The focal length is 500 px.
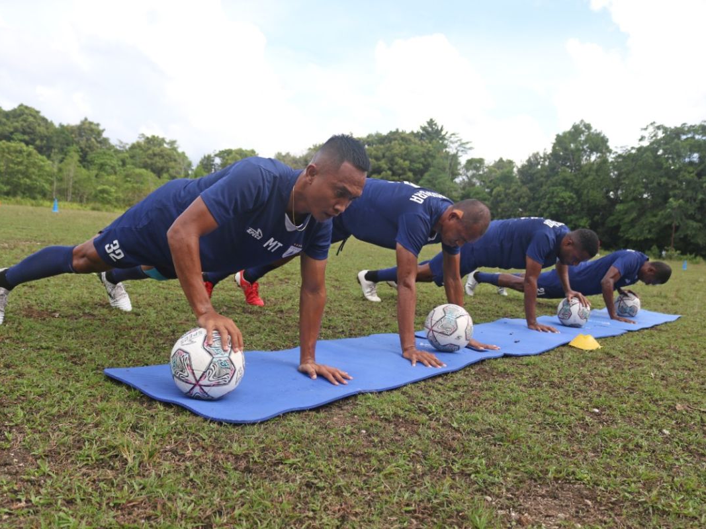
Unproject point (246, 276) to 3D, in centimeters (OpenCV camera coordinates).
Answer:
(-130, 14, 610)

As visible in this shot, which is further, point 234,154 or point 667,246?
point 234,154

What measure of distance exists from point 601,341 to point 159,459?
5.26m

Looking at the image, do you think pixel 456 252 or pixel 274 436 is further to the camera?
pixel 456 252

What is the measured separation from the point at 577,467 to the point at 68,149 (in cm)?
5731

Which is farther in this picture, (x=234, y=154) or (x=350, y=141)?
(x=234, y=154)

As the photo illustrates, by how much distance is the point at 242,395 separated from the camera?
3.03 metres

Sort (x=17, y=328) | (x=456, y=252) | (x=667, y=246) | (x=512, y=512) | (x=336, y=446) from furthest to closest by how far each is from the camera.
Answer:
(x=667, y=246), (x=456, y=252), (x=17, y=328), (x=336, y=446), (x=512, y=512)

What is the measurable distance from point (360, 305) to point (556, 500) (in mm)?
4883

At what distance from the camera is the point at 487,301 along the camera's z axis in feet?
27.9

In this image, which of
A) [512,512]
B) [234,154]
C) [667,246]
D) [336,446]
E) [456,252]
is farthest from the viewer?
[234,154]

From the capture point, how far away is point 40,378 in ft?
9.53

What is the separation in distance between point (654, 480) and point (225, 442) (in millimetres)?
2084

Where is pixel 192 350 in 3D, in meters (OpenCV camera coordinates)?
(-0.90, 0.48, 2.78)

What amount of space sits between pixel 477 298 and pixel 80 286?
6.13 meters

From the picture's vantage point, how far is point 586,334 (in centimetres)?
612

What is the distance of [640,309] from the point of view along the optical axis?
8603 mm

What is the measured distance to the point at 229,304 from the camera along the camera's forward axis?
238 inches

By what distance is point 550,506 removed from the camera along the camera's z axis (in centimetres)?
216

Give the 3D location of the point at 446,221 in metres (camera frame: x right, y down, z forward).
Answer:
(0.85, -0.39, 4.61)

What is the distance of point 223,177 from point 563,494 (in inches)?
94.9

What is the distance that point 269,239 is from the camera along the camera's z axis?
3175mm

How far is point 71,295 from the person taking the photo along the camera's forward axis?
5422mm
